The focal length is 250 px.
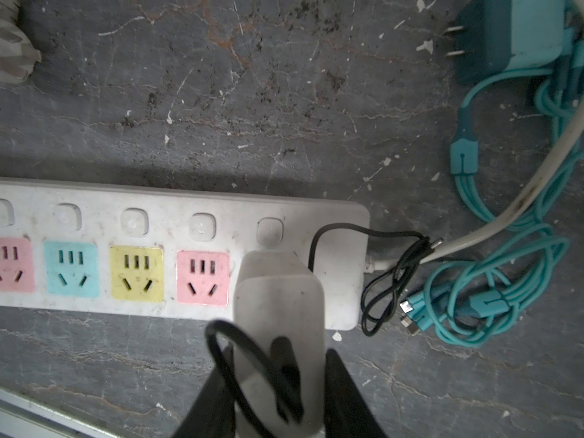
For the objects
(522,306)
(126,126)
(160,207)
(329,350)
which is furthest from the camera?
(522,306)

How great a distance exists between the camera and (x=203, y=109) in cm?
16.7

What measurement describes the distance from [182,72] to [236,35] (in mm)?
43

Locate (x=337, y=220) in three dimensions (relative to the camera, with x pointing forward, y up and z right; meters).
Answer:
(0.150, -0.001, 0.027)

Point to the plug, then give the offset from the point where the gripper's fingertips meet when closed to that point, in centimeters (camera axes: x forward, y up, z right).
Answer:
(279, 303), offset (-1.5, 2.5, 0.0)

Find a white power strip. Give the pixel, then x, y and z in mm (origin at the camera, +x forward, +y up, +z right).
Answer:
[159,212], at (147, 4, -81)

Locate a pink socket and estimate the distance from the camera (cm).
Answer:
(202, 276), 15.4 cm

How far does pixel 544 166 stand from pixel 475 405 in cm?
18.7

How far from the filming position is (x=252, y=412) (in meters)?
0.063

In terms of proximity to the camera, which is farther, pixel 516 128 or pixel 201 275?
pixel 516 128

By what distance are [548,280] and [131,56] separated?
0.324 meters

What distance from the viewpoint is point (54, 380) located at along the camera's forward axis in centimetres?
19.5

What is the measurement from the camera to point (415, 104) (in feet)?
0.560

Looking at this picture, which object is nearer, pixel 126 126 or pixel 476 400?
pixel 126 126

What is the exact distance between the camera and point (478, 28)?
0.480 ft

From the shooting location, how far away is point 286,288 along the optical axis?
0.080 meters

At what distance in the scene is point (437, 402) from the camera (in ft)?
0.681

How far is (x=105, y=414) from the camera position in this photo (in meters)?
0.201

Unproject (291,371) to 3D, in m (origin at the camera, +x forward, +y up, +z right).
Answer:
(0.069, -0.040, 0.000)

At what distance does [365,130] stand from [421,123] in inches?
1.52
